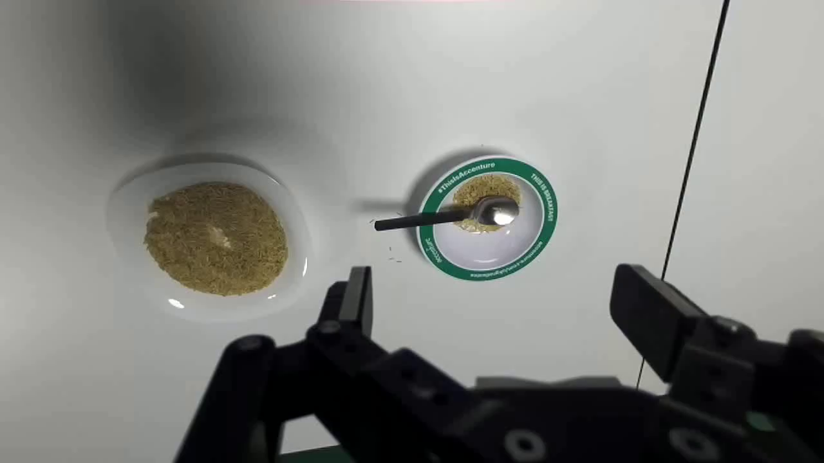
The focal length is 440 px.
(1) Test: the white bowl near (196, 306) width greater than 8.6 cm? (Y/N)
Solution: Y
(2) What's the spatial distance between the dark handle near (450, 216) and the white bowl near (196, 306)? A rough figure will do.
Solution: 34 cm
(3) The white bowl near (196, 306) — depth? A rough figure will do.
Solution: 55 cm
